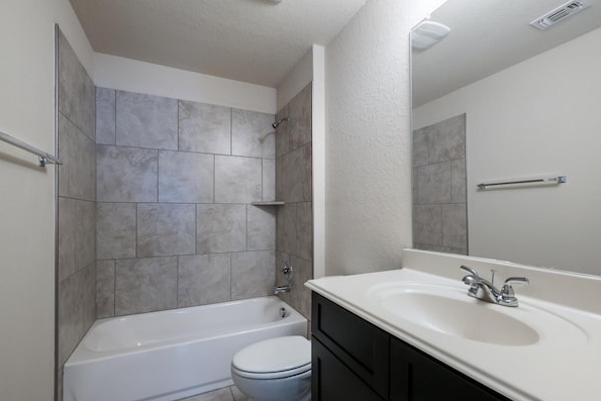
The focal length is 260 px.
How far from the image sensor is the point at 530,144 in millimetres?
823

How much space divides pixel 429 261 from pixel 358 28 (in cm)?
137

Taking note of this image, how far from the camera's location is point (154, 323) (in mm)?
2085

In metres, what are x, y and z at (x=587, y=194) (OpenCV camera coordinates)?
(0.78, -0.02, 0.70)

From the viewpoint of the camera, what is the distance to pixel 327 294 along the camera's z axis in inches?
34.8

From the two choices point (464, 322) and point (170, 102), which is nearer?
point (464, 322)

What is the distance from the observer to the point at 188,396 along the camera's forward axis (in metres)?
1.67

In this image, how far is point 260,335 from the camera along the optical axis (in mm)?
1809

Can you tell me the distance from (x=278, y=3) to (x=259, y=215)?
1.61 metres

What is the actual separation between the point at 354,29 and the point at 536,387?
1800mm

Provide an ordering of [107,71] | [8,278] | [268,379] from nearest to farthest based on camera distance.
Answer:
1. [8,278]
2. [268,379]
3. [107,71]

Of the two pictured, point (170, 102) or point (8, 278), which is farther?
point (170, 102)

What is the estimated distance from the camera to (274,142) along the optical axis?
8.49 ft

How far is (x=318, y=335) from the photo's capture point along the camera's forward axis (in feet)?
3.14

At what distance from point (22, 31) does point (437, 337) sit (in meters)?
1.75

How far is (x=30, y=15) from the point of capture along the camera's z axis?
44.4 inches

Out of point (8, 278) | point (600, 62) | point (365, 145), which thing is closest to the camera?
point (600, 62)

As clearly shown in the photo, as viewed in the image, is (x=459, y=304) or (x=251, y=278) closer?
(x=459, y=304)

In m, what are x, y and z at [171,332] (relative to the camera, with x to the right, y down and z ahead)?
(-1.04, 1.07, 2.12)

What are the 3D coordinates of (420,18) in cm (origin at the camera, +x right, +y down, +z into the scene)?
(54, -82, 120)

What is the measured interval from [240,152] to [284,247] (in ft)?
3.16

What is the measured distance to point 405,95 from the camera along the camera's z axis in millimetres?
1273

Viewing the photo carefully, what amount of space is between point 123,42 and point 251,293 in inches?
86.3
